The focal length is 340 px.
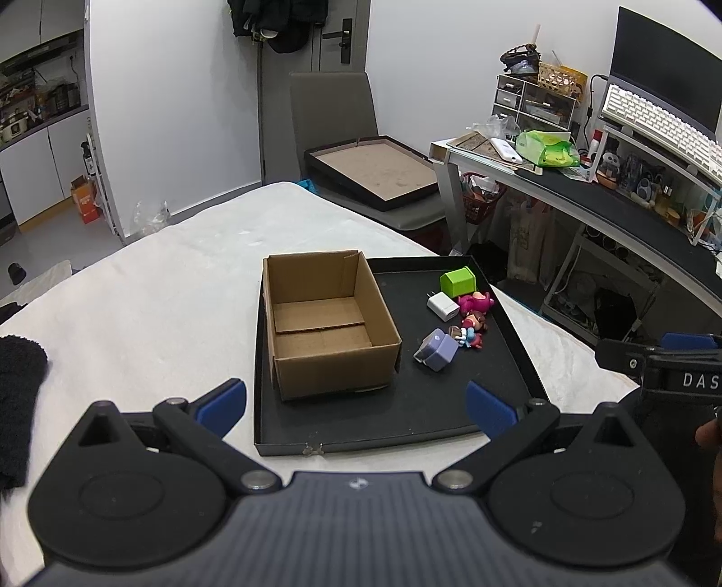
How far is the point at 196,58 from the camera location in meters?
1.166

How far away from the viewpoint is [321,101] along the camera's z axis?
3.206ft

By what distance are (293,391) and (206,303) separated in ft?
0.879

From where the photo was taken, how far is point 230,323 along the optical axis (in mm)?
526

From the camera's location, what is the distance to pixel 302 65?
1.266 meters

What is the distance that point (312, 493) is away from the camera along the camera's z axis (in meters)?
0.055

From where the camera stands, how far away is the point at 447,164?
0.631 meters

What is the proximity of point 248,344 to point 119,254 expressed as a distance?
473 millimetres

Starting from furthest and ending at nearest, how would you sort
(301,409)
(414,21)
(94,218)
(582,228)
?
(94,218) → (414,21) → (582,228) → (301,409)

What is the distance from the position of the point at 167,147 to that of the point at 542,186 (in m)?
1.618

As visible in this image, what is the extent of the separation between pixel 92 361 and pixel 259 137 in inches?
65.61

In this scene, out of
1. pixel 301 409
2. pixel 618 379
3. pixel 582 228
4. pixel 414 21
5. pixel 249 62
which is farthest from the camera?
pixel 249 62

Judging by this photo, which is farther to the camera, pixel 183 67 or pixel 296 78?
pixel 183 67

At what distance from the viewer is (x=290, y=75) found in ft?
2.851

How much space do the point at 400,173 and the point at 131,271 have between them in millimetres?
851

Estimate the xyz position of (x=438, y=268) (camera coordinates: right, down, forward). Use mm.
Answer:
(162, -66, 650)

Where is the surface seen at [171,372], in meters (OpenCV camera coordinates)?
(-0.279, 0.107, 0.442)

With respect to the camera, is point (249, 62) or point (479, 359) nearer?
point (479, 359)

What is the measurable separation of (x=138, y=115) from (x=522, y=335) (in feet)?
5.614

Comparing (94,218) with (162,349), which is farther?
(94,218)

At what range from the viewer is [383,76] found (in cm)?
105.5

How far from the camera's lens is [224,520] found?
1.79 inches

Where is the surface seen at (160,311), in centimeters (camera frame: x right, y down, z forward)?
(-35.5, 1.8, 53.6)
